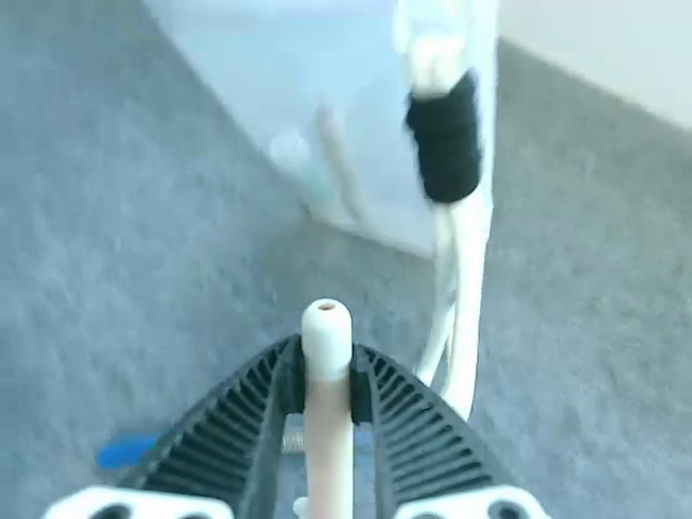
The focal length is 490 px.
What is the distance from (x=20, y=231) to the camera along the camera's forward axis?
29.9 cm

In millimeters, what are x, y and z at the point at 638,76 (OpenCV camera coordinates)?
(233, -153, 408)

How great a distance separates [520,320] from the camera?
0.954 ft

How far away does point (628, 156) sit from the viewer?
38.2 centimetres

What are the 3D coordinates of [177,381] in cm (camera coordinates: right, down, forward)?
(-9.6, 6.4, 25.9)

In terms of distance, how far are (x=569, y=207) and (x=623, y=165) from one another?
0.229ft

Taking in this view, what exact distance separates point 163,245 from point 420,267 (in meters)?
0.16

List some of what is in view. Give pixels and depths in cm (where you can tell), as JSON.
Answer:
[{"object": "white pen", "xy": [325, 323], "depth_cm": 11.5}, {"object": "black toggle", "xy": [450, 136]}]

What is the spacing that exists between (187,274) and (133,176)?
8.8 centimetres

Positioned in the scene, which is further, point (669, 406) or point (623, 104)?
point (623, 104)

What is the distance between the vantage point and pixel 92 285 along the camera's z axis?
285 millimetres

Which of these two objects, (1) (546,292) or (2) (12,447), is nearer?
(2) (12,447)

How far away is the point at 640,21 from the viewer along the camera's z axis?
0.38 m

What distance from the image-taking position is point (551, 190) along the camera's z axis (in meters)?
0.35

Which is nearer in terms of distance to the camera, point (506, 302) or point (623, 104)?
point (506, 302)

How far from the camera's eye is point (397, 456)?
0.09 meters

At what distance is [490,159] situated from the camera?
1.206 feet
